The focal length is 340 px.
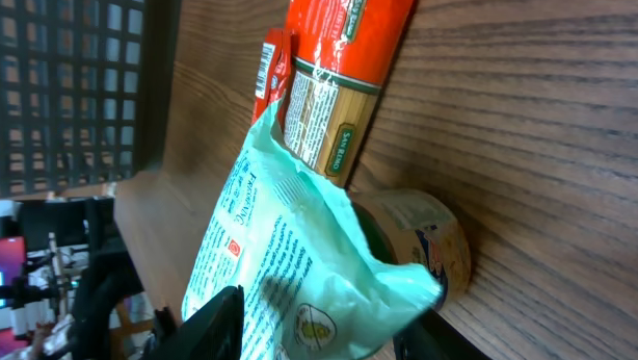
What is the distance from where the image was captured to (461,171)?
16.2cm

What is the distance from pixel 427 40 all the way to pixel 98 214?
4199mm

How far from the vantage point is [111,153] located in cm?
45.2

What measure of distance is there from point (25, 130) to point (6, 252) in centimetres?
259.4

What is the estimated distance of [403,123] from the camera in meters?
0.186

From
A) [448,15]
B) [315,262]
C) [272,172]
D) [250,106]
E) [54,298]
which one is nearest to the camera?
[315,262]

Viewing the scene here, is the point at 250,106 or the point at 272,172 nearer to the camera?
the point at 272,172

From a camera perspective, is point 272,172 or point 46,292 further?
point 46,292

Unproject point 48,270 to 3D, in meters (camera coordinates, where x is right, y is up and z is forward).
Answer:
(-1.812, -0.603, 2.238)

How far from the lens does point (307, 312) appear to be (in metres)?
0.087

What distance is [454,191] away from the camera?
16.6 centimetres

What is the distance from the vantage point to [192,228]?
43.0 centimetres

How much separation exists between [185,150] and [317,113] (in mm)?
302

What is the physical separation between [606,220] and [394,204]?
77mm

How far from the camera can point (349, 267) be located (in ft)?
0.265

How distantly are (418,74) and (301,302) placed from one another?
138mm

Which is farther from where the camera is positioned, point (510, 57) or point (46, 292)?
point (46, 292)

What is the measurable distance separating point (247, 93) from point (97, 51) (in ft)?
0.707

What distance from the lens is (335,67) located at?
0.586 feet

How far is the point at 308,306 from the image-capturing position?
87mm

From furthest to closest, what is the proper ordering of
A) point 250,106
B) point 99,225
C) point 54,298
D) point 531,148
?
point 99,225, point 54,298, point 250,106, point 531,148

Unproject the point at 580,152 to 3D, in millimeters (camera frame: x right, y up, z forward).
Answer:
(100, 11, 127)

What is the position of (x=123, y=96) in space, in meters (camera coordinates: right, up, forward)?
(-0.250, 0.107, 0.428)
